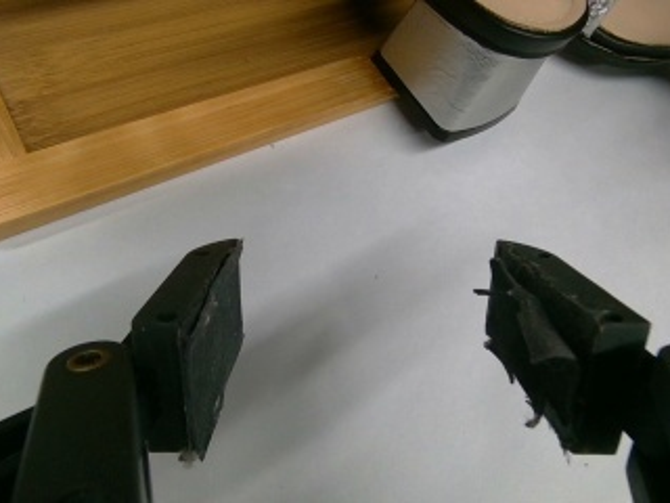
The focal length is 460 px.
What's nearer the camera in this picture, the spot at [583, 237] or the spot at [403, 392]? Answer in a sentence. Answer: I'd say the spot at [403, 392].
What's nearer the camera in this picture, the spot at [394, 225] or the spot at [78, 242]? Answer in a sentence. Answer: I'd say the spot at [78, 242].
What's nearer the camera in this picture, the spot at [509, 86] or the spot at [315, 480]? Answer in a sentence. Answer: I'd say the spot at [315, 480].
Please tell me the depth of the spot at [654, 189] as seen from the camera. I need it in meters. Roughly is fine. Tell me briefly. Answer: Approximately 0.23m.
